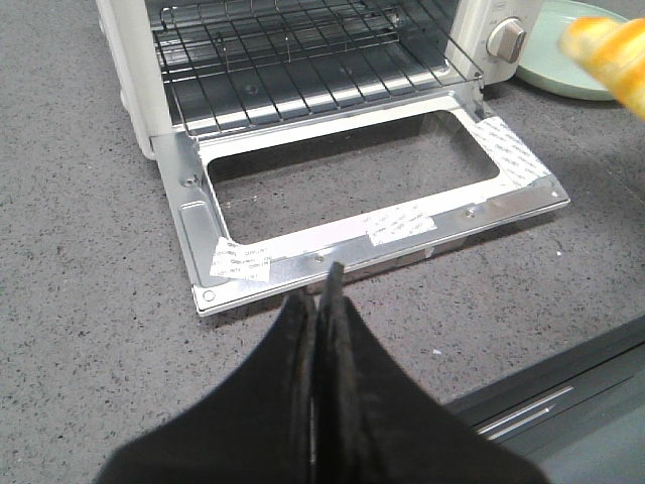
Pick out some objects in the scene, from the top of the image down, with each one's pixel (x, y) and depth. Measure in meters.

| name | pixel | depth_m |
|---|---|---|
| yellow object | [613, 51] | 0.317 |
| light green plate | [542, 65] | 0.558 |
| white toaster oven | [288, 140] | 0.402 |

